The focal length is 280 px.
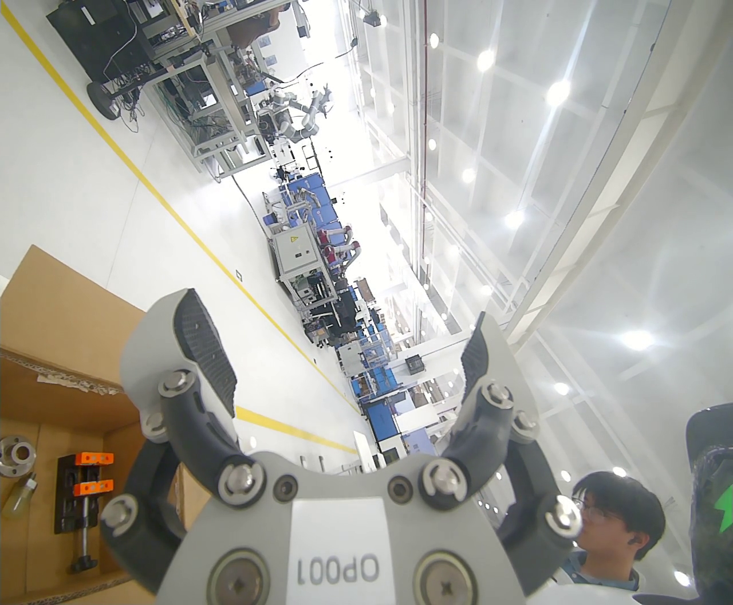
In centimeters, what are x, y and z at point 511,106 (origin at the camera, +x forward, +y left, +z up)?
(426.3, -266.4, 312.0)

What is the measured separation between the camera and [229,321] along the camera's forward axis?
2.41 m

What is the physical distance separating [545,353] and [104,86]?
7.27 meters

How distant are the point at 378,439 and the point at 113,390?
7.75m

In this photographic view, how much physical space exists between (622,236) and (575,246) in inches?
24.16

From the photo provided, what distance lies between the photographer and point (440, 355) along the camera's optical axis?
7.43m

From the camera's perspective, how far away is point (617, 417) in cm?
404.6

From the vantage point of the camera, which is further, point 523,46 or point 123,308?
point 523,46

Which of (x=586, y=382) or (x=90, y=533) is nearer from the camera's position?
(x=90, y=533)

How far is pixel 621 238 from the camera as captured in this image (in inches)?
134.07

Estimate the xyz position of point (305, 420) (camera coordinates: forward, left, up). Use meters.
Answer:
(3.276, 0.517, -1.466)

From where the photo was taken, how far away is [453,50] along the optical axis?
494.9 cm

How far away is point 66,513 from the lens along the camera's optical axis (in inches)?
12.09

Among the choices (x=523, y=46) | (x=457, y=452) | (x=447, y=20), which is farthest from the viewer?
(x=447, y=20)

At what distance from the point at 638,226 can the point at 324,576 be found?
4.93 meters

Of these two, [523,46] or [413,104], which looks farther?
[413,104]

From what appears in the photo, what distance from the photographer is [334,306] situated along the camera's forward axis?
5198mm

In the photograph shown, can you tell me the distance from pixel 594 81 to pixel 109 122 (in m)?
4.72

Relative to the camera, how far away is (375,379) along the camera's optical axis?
7.29m

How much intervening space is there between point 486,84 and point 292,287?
4.86 metres

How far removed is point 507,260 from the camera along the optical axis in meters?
5.30

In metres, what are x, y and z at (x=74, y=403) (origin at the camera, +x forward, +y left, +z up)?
(0.321, 0.345, -0.133)

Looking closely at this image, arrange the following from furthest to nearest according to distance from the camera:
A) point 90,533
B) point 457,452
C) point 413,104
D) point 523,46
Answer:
point 413,104
point 523,46
point 90,533
point 457,452
